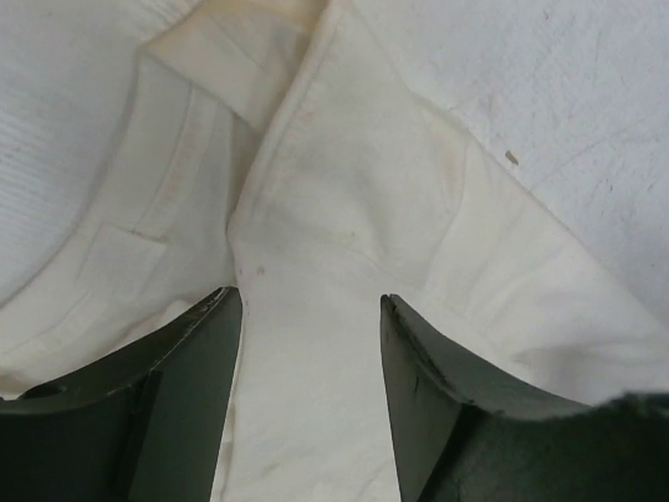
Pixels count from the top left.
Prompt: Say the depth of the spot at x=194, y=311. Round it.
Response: Somewhere near 0.12m.

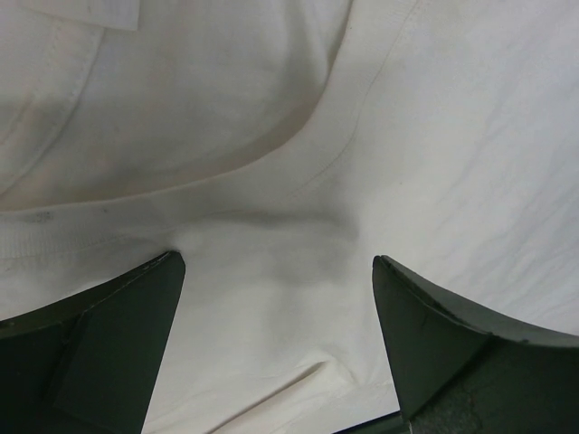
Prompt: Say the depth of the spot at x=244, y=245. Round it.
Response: Somewhere near 0.16m.

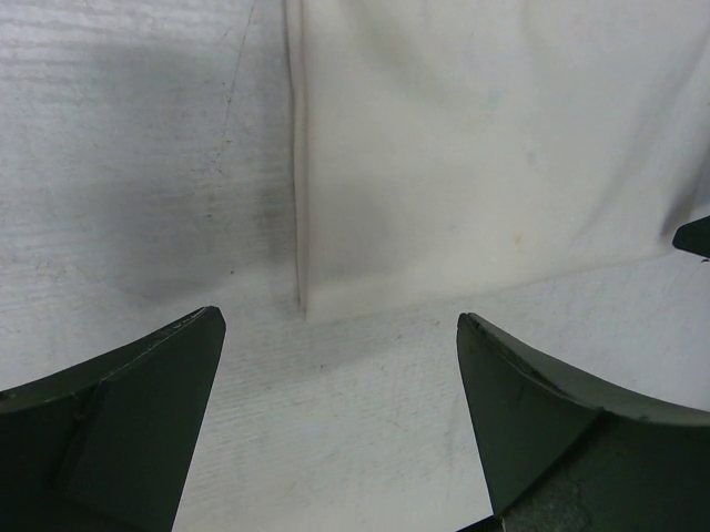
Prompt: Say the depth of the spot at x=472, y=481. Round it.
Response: Somewhere near 0.32m.

